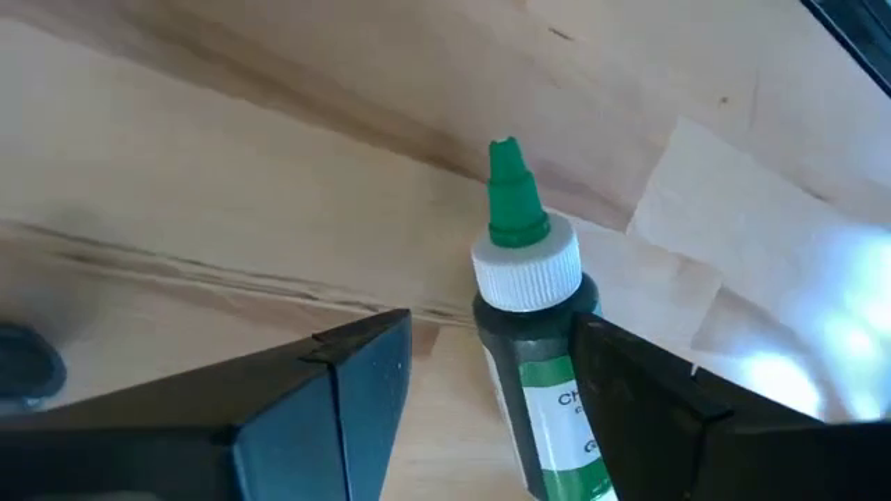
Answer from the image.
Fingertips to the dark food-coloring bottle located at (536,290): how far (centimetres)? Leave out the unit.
1.3
